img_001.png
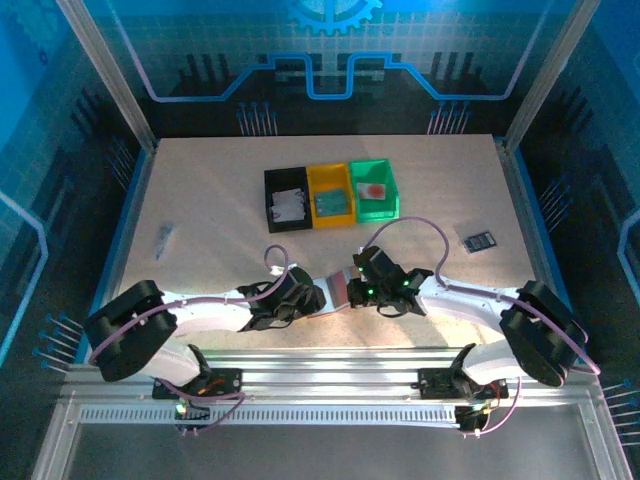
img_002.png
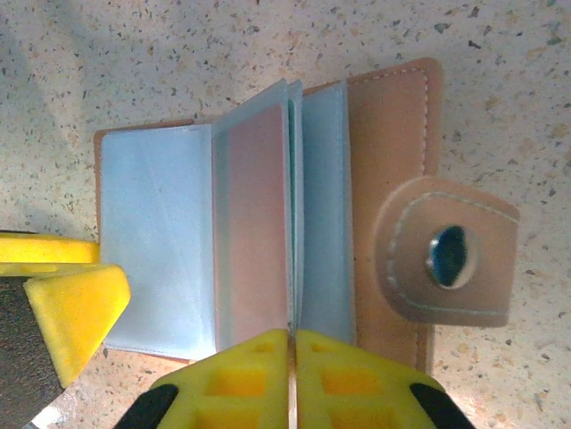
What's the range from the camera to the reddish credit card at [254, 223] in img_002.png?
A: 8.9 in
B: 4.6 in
B
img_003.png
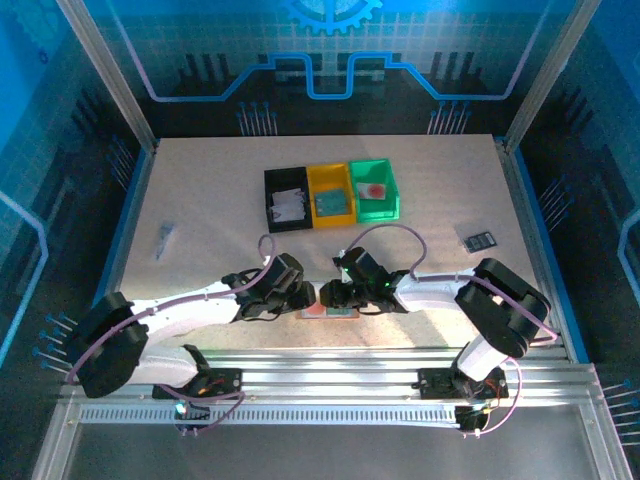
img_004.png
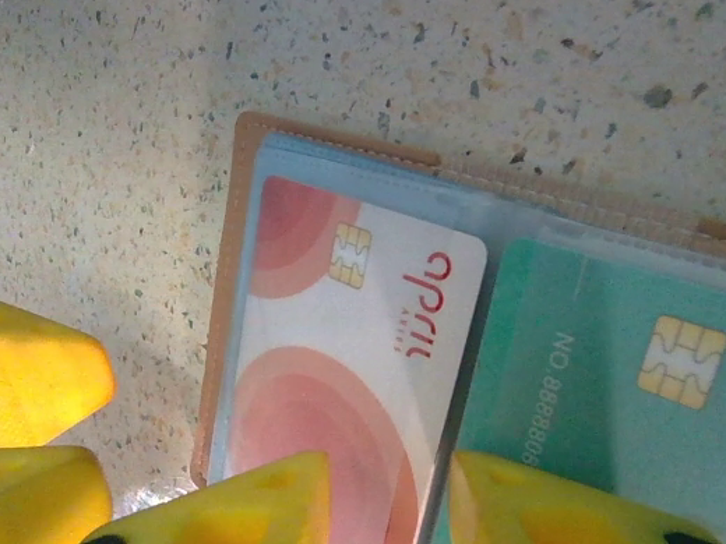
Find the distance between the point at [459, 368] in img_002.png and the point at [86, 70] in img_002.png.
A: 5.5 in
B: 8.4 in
B
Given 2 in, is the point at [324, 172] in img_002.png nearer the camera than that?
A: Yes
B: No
B
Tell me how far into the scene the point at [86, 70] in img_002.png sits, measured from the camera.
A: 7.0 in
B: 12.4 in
A
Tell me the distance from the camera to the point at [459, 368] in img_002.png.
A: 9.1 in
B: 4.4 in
B
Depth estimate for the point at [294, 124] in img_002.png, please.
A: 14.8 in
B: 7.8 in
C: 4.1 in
C
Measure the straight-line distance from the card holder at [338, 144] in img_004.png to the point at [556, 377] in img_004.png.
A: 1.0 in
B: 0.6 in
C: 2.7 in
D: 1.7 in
C
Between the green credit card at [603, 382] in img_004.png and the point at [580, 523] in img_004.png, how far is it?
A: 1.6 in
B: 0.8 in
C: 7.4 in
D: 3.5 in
B
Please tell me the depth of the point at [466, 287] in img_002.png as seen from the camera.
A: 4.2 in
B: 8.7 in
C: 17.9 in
A
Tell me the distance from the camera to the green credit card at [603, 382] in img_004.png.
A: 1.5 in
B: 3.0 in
B
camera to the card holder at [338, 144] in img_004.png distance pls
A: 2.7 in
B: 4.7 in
B
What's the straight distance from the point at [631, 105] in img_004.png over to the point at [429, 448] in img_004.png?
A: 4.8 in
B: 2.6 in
B
